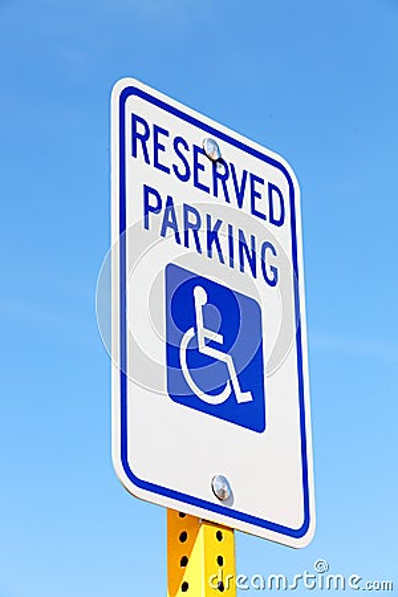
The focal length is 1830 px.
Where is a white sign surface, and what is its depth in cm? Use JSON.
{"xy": [207, 321], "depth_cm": 196.3}
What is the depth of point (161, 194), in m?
1.992
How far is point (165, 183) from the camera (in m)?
2.008
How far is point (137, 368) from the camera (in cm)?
187.0
